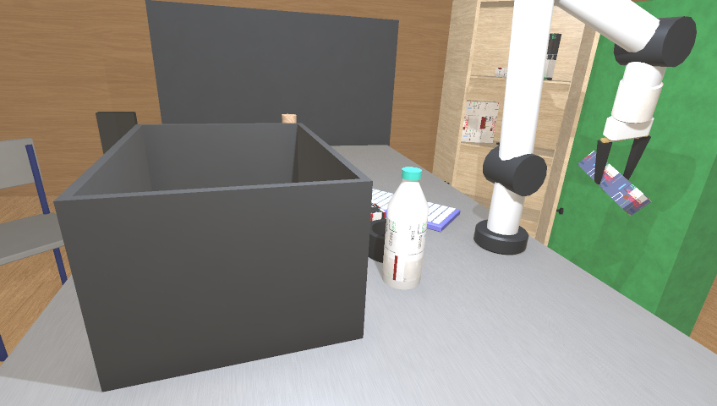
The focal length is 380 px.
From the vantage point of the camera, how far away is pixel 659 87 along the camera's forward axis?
2.265 ft

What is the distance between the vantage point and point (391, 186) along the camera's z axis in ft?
3.683

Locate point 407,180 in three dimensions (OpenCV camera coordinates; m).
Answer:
(0.075, -0.034, 0.575)

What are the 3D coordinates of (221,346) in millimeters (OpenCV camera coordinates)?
(-158, 166, 439)

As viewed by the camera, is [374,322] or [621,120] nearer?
[374,322]

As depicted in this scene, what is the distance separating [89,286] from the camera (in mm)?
366

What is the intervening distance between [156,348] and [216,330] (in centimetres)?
6.2

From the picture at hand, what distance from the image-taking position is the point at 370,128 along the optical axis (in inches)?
63.84

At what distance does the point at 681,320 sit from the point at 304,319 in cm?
223.9

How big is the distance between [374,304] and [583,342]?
29.2 centimetres

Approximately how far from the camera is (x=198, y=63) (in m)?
1.359

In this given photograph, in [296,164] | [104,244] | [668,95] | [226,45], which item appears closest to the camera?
[104,244]

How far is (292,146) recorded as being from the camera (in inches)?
30.67

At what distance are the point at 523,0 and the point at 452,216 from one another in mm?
456

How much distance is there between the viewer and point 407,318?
1.806ft

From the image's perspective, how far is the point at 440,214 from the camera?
2.915 feet

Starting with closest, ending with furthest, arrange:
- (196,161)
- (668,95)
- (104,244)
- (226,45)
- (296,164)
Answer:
(104,244) → (196,161) → (296,164) → (226,45) → (668,95)

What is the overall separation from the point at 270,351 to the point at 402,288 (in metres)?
0.240

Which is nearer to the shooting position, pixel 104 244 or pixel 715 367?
pixel 104 244

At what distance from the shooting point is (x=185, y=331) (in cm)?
41.7

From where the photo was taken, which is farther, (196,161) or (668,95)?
(668,95)

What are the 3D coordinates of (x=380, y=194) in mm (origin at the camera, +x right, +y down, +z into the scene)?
(57, -21, 997)

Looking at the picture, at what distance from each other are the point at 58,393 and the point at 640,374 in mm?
672
